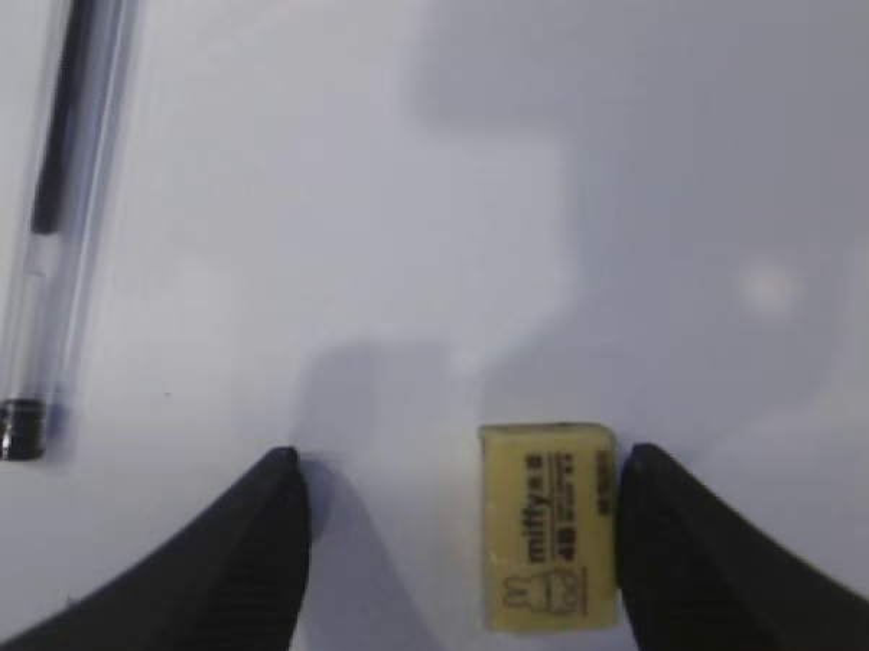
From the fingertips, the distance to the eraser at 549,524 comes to 1.8 centimetres.
